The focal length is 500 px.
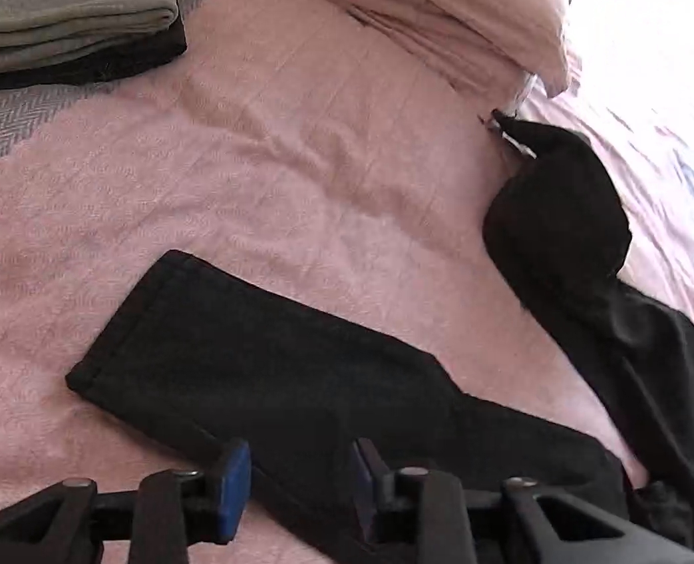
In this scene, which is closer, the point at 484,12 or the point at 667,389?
the point at 667,389

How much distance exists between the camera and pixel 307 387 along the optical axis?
32.6 cm

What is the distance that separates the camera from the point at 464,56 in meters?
0.61

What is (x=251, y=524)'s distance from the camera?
0.889 feet

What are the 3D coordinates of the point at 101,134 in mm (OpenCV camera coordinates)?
(-208, -132, 380)

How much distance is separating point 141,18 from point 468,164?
379 mm

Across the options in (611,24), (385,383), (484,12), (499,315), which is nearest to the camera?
(385,383)

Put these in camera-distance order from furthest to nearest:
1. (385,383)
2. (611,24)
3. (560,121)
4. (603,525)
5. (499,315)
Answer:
(611,24), (560,121), (499,315), (385,383), (603,525)

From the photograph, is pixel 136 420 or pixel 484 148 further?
pixel 484 148

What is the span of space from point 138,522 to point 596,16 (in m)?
1.59

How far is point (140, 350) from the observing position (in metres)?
0.30

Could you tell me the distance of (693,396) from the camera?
464mm

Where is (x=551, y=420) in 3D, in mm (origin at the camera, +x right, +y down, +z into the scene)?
(196, 126, 430)

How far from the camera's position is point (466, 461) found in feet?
1.16

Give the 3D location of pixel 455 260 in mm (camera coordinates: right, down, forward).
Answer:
(107, -23, 482)

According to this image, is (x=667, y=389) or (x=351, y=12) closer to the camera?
(x=667, y=389)

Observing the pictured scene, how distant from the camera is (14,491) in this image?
0.23 m

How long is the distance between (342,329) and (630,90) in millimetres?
1022

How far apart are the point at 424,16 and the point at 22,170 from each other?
52.9 centimetres

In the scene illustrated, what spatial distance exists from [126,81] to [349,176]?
0.808 ft

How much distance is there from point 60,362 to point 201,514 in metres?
0.25

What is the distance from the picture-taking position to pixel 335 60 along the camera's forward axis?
0.55 m

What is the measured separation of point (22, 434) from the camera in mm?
249
